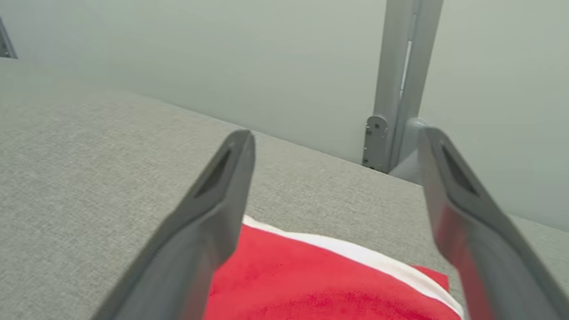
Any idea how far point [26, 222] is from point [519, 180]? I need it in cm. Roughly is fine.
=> 57 centimetres
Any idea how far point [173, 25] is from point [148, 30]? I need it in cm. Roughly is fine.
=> 6 centimetres
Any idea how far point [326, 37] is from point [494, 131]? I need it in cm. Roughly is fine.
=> 26 centimetres
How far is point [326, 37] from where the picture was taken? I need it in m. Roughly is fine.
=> 0.56 metres
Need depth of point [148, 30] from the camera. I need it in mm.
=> 704 millimetres
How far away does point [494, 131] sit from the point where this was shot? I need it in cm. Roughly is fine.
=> 53 centimetres
